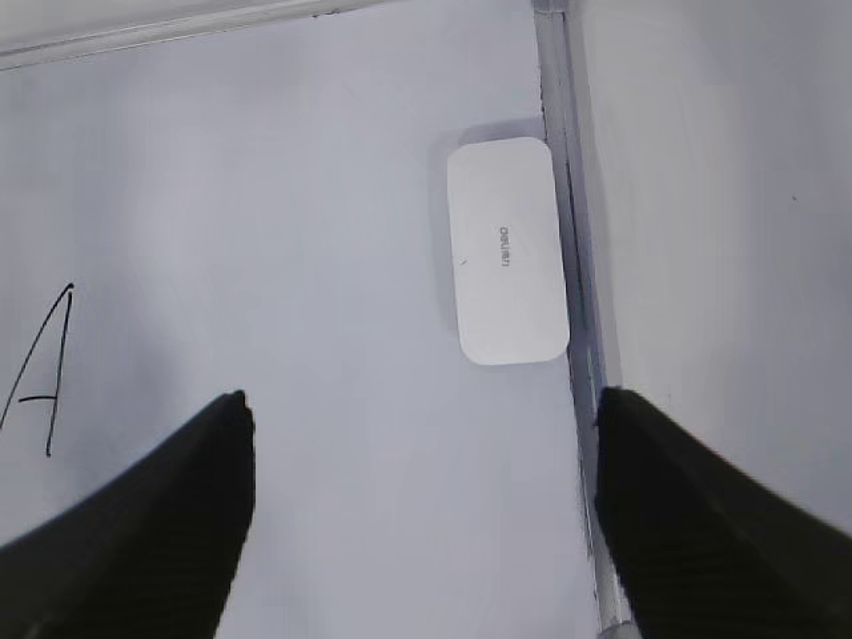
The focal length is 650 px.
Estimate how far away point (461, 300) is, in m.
0.397
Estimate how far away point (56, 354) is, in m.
0.454
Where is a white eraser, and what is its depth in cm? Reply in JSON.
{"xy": [501, 189], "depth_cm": 39.9}
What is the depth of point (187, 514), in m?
0.091
